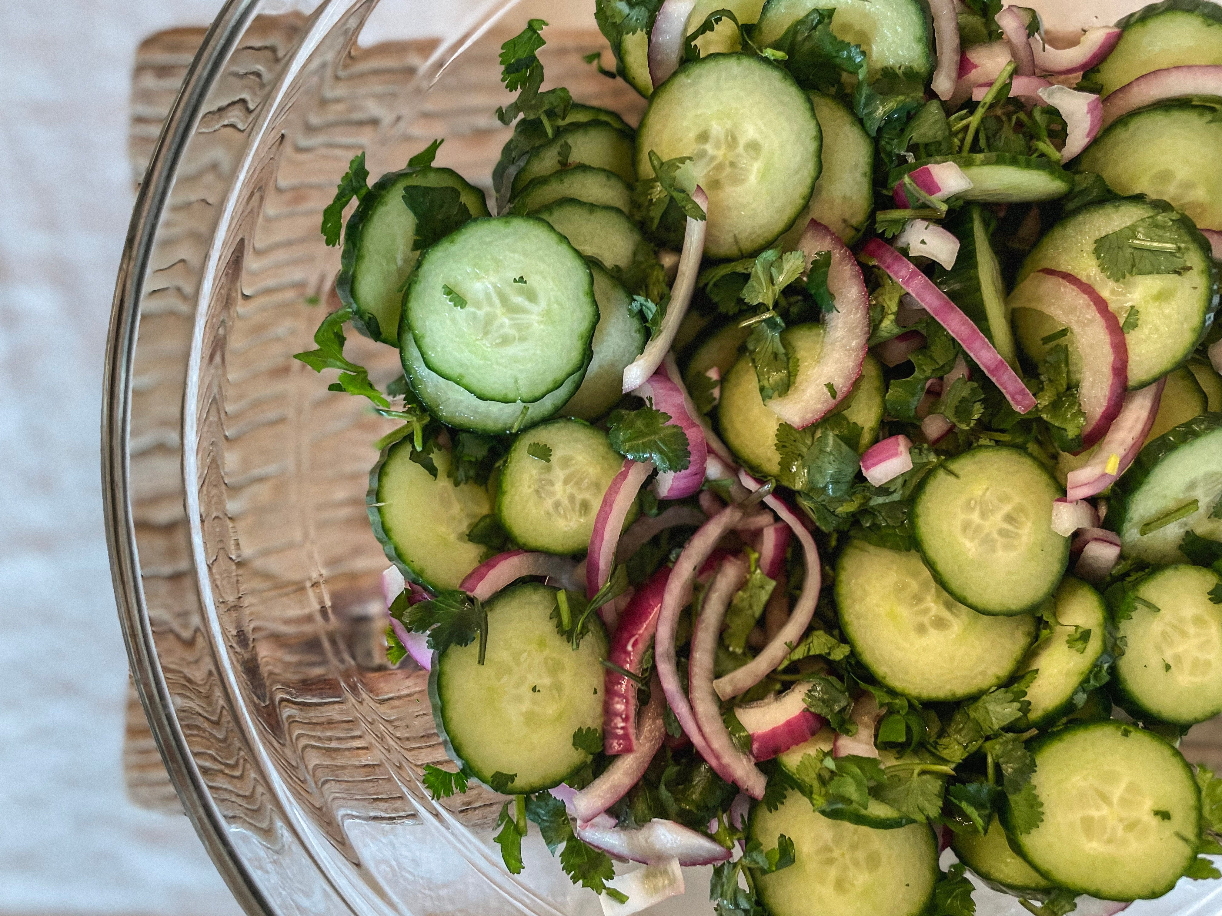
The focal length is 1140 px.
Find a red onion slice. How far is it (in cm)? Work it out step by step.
Location: (671, 619)
Edges: (698, 751), (712, 517)
Apparent size = √((712 − 698)² + (751 − 517)²) = 234 px
Actual size ≈ 5.3 cm
Distance from the camera = focal length × actual size / apparent size = 1140 × 5.3 / 234 = 25.8 cm
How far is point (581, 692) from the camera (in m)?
0.26
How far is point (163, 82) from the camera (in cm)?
34.3
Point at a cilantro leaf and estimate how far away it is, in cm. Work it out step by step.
Location: (342, 198)
Edges: (324, 241), (364, 154)
Apparent size = √((364 − 324)² + (241 − 154)²) = 96 px
Actual size ≈ 2.1 cm
Distance from the camera = focal length × actual size / apparent size = 1140 × 2.1 / 96 = 24.9 cm
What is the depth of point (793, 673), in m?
0.27
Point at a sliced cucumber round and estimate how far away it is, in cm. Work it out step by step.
Location: (519, 693)
Edges: (505, 790), (544, 585)
Apparent size = √((544 − 505)² + (790 − 585)²) = 209 px
Actual size ≈ 4.6 cm
Distance from the camera = focal length × actual size / apparent size = 1140 × 4.6 / 209 = 25.1 cm
